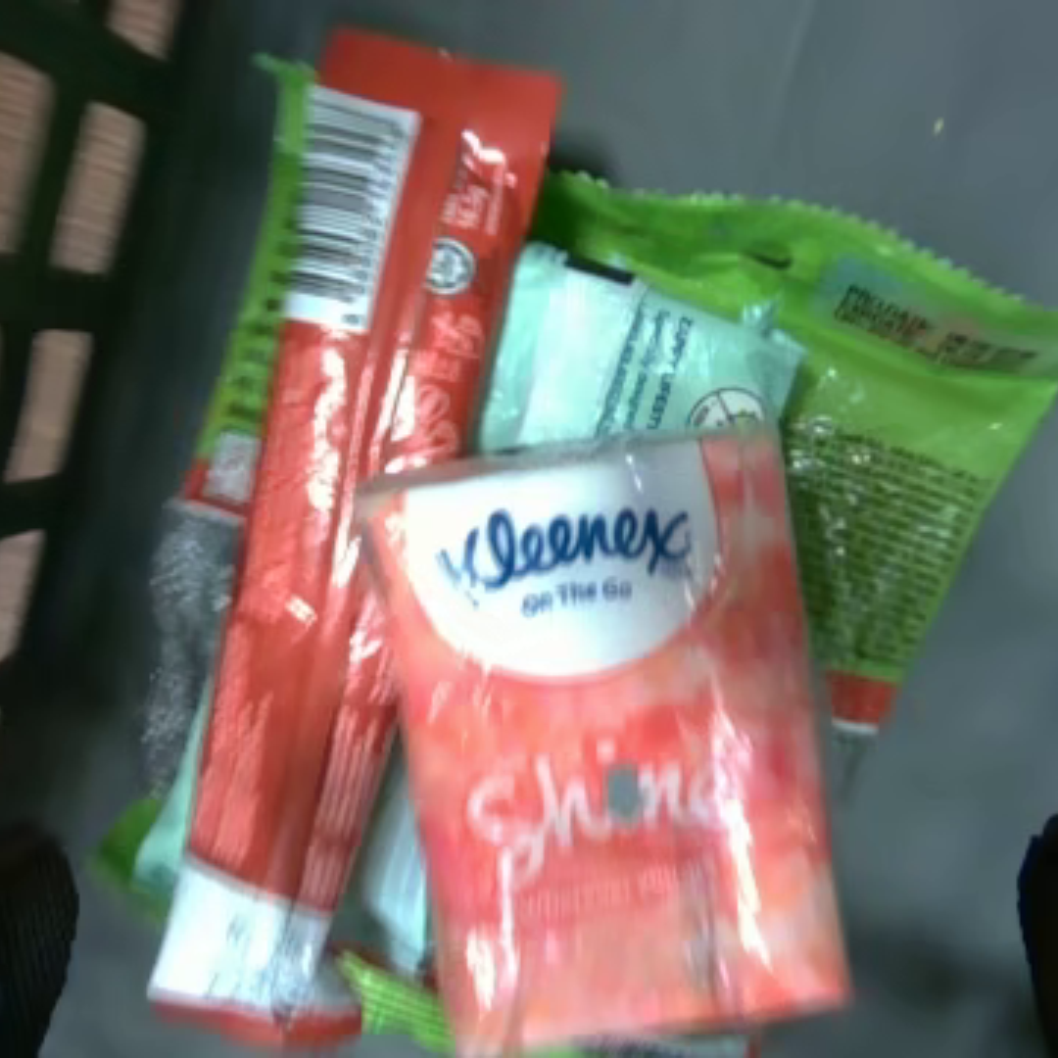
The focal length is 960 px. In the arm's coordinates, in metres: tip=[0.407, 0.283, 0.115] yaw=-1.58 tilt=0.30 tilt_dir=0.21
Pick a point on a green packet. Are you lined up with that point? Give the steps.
Green packet: pixel (944, 357)
Spot straight below the gripper: (559, 773)
Gap right in the image: about 0.061 m
Gap up in the image: about 0.053 m
Image right, in the arm's axes = (cos(yaw), sin(yaw)) = (cos(-1.58), sin(-1.58)) = (-0.009, -1.000)
Image up, in the arm's axes = (-sin(yaw), cos(yaw)) = (1.000, -0.009)
Move = gap right * image right + gap up * image up = 0.061 * (-0.009, -1.000) + 0.053 * (1.000, -0.009) = (0.052, -0.061) m
Target = tip + move = (0.407, 0.283) + (0.052, -0.061) = (0.459, 0.222) m
Length of the move = sqrt(0.052^2 + (-0.061)^2) = 0.080 m
Lined up (within 0.02 m)? 0.080 >= 0.02, so no
